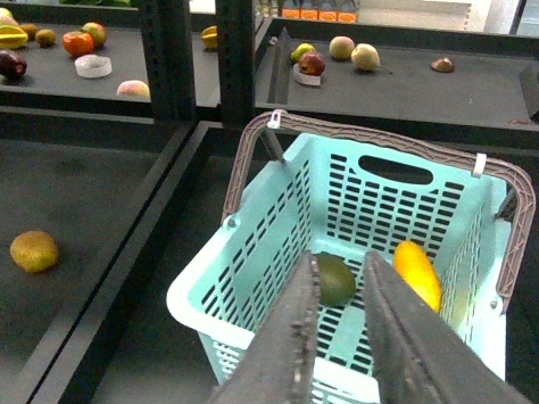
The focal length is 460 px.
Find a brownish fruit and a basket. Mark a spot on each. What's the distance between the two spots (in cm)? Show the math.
Brownish fruit: at (35, 252), depth ≈ 66.2 cm
Basket: at (395, 195), depth ≈ 66.7 cm
Gap in the image plane ≈ 53.5 cm
Depth gap = 66.7 - 66.2 = 0.5 cm
Total distance = sqrt(gap in the image plane^2 + depth gap^2) = sqrt(53.5^2 + 0.5^2) = 53.5 cm
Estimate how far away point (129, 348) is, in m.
0.569
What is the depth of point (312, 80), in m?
1.349
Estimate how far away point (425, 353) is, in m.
0.069
